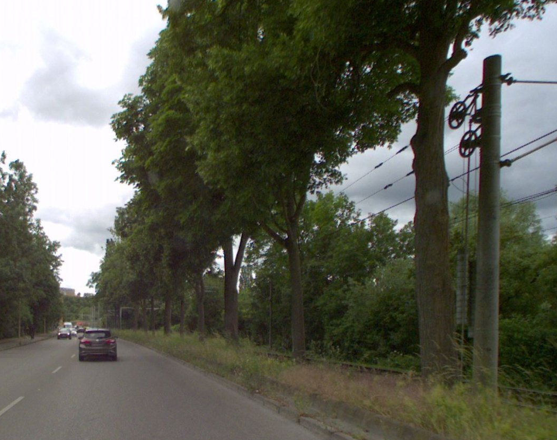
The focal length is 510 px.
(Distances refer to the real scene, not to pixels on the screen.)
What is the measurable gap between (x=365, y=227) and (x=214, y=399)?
117ft

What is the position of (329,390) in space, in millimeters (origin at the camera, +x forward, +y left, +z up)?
(8551, -806, -2705)

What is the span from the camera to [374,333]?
37.3 meters

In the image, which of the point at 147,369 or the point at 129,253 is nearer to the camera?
the point at 147,369

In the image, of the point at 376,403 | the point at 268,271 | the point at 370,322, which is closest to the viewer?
the point at 376,403

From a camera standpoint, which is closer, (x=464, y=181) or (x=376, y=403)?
(x=376, y=403)

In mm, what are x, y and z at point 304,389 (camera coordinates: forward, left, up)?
(9304, -467, -2941)

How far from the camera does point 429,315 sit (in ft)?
32.7

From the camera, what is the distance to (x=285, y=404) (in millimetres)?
8365

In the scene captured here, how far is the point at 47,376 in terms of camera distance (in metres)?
14.2

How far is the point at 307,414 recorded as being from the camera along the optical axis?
8.15m

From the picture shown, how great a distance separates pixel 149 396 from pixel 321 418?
4196 millimetres

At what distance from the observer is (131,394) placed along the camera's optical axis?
10.5 meters

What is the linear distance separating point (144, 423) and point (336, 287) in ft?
126

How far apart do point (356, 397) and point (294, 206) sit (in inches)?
428

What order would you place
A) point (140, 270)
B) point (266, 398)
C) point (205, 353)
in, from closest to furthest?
point (266, 398)
point (205, 353)
point (140, 270)

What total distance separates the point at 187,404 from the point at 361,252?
39358mm

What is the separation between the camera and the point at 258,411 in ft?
29.5

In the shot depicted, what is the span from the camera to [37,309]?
7017 cm

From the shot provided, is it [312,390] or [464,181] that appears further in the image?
[464,181]

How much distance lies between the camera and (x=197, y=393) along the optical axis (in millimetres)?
11027

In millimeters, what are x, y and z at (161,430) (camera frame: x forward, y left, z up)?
(6924, 1601, -2932)

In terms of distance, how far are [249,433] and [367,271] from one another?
119ft
